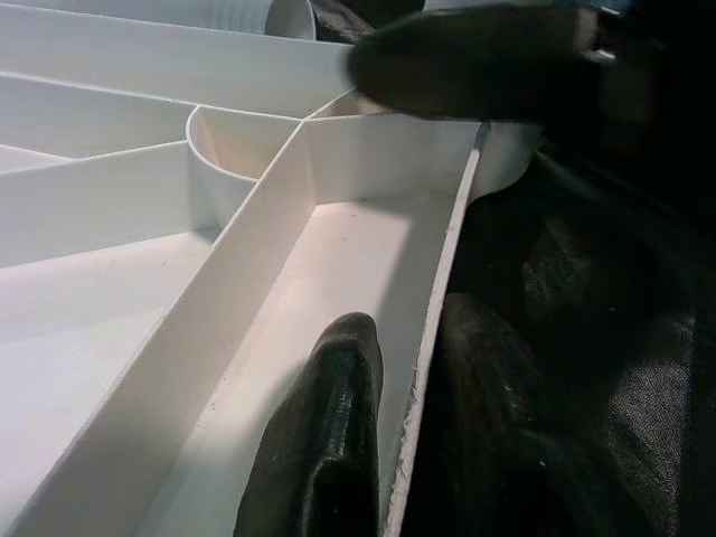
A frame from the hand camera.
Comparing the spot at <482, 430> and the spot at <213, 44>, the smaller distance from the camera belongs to the spot at <482, 430>.
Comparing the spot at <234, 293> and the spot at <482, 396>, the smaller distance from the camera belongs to the spot at <482, 396>.
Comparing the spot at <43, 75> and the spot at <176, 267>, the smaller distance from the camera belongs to the spot at <176, 267>.
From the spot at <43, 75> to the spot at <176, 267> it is 11.7 centimetres.
